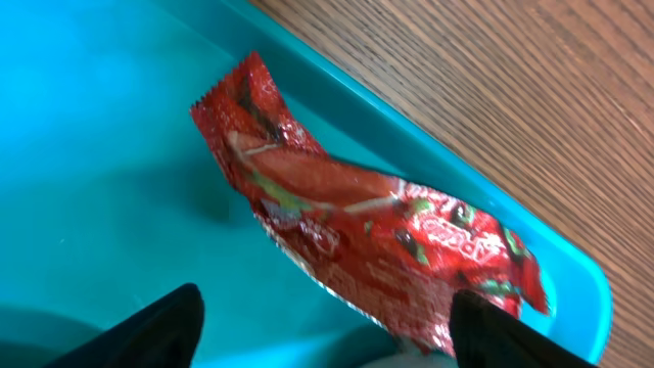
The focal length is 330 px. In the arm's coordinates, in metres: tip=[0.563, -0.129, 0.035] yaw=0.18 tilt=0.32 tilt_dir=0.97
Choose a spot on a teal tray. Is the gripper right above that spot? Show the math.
Teal tray: pixel (128, 223)
Spot straight below the gripper: (321, 293)
Gap right in the image: about -0.062 m
Gap up in the image: about 0.014 m
Image right, in the arm's axes = (cos(yaw), sin(yaw)) = (cos(0.18), sin(0.18)) = (0.984, 0.179)
Image up, in the arm's axes = (-sin(yaw), cos(yaw)) = (-0.179, 0.984)
Move = gap right * image right + gap up * image up = -0.062 * (0.984, 0.179) + 0.014 * (-0.179, 0.984) = (-0.064, 0.003) m
Target = tip + move = (0.563, -0.129) + (-0.064, 0.003) = (0.499, -0.126) m
Distance to move = sqrt((-0.064)^2 + 0.003^2) = 0.064 m
Lined up (within 0.02 m)? 0.064 >= 0.02, so no
